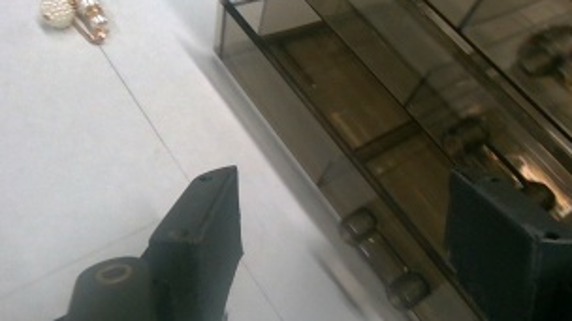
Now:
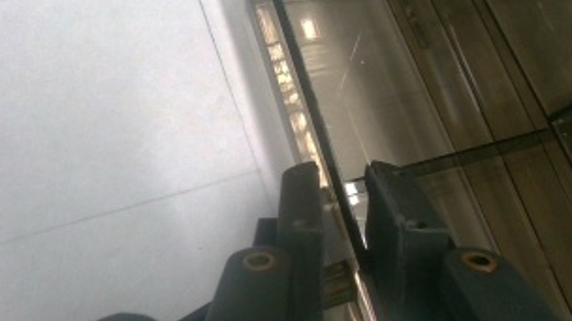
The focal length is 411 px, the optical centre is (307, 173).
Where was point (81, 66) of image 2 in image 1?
[27, 147]
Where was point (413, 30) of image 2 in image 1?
[298, 73]
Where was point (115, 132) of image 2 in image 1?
[70, 194]
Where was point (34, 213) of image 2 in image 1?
[7, 276]
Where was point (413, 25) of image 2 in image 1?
[297, 69]
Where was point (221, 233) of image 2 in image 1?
hidden
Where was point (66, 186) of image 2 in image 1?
[33, 247]
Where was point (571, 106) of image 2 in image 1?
[413, 94]
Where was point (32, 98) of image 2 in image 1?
out of view
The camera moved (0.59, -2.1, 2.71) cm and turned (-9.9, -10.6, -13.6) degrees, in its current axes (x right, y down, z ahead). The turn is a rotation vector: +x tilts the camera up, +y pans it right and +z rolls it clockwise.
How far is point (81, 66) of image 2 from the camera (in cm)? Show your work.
Same point in image 1: (27, 147)
Lens distortion: small
With the camera's turn undone = (27, 147) rotated by (9.9, 10.6, 13.6) degrees = (139, 27)
Disparity in x = 139 - 81 = 58 px
Pixels from centre = 139 - 307 = -168 px
Depth = (focal length * move right - pixels from centre * move ahead) / disparity = (411 * 0.59 - (-168) * 2.71) / 58 = (242.49 - (-455.28)) / 58 = 697.77 / 58 = 12.0 cm
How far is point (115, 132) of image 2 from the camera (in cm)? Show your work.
Same point in image 1: (70, 194)
Lens distortion: small
With the camera's turn undone = (70, 194) rotated by (9.9, 10.6, 13.6) degrees = (169, 80)
Disparity in x = 169 - 115 = 54 px
Pixels from centre = 169 - 307 = -138 px
Depth = (focal length * move right - pixels from centre * move ahead) / disparity = (411 * 0.59 - (-138) * 2.71) / 54 = (242.49 - (-373.98)) / 54 = 616.47 / 54 = 11.4 cm
